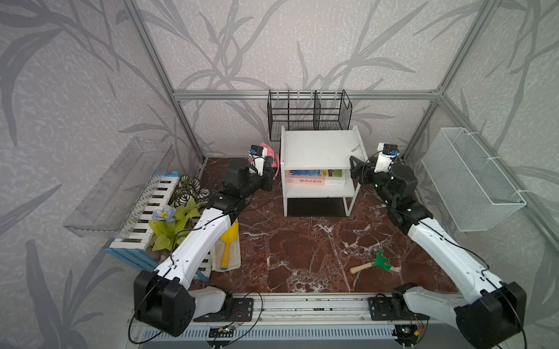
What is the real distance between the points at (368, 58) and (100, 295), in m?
1.228
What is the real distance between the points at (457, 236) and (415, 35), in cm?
81.7
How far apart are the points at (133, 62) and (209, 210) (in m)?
0.642
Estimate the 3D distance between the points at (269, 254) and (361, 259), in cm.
37.6
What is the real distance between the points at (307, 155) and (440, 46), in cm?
68.4
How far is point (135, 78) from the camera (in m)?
0.768
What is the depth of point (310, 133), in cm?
83.9
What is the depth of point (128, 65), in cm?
74.1
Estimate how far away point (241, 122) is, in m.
1.106
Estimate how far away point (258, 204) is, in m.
1.040
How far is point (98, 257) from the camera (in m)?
0.628
